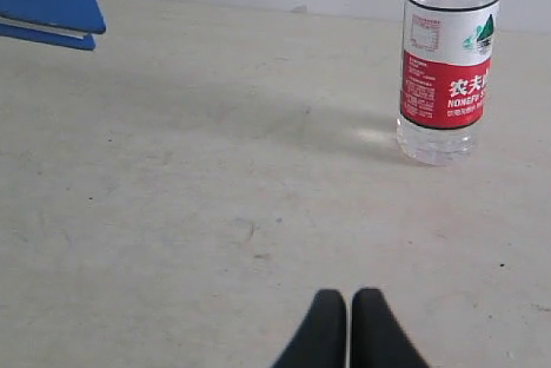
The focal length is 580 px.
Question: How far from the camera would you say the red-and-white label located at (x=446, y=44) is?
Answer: Looking through the camera, the red-and-white label located at (x=446, y=44) is about 37.8 cm away.

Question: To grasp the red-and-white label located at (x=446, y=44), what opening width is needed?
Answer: A gripper closing on the red-and-white label located at (x=446, y=44) needs an opening of about 6.0 cm.

